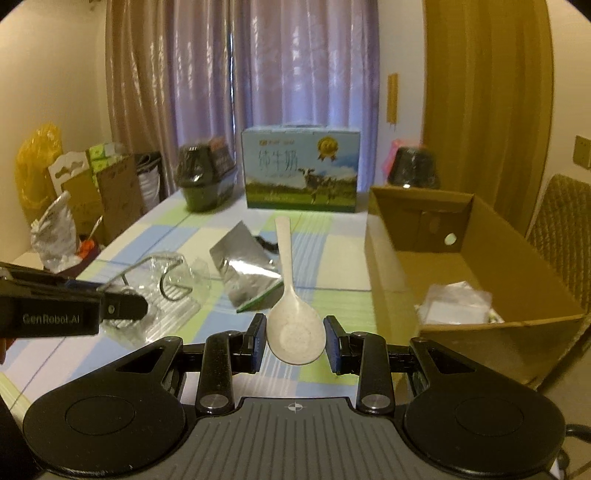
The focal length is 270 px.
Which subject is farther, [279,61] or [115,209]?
[279,61]

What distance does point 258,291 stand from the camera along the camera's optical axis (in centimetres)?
38.6

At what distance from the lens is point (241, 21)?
1137 millimetres

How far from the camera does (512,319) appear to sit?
0.299 m

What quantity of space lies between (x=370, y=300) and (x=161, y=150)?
5.501 feet

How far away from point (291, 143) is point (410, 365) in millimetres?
584

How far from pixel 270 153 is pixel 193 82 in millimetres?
1225

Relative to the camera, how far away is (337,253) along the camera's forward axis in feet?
1.684

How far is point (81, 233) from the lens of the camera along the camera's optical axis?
106.3 cm

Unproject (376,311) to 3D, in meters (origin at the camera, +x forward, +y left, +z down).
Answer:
(0.356, -0.112, 0.076)

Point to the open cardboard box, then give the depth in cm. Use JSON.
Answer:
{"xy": [477, 266], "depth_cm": 42.5}

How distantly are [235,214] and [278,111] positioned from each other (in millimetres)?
1062

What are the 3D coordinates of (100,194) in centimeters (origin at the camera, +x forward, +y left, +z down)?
(101.5, 87.8, -27.3)

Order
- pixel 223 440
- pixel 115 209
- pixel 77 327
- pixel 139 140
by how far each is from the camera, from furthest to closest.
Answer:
pixel 139 140
pixel 115 209
pixel 77 327
pixel 223 440

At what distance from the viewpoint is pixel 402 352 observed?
0.086 meters

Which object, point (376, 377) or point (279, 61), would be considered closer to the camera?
point (376, 377)

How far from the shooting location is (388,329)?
0.909 feet

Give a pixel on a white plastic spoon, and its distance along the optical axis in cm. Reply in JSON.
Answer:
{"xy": [291, 314], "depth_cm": 14.5}

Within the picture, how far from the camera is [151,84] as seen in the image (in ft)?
4.488
